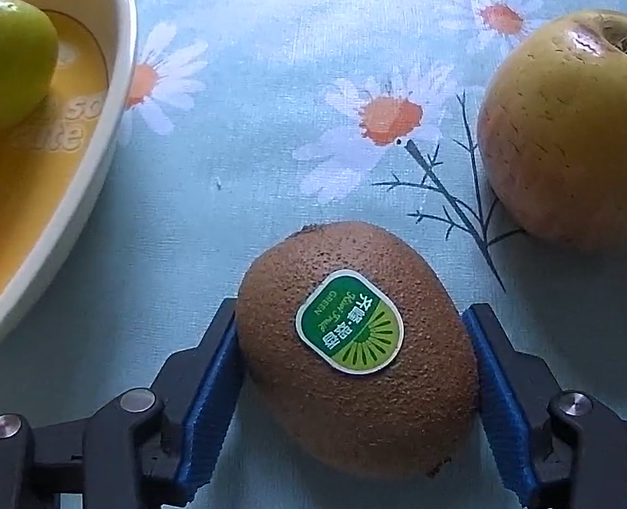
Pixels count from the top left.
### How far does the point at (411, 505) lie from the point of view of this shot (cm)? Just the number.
11.1

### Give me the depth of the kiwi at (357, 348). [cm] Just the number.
9.3

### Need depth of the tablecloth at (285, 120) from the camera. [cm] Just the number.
15.3

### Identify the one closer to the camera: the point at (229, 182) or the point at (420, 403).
point at (420, 403)

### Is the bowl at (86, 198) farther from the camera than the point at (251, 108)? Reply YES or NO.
NO

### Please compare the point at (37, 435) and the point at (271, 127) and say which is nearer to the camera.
point at (37, 435)

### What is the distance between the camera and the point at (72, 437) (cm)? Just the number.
7.8

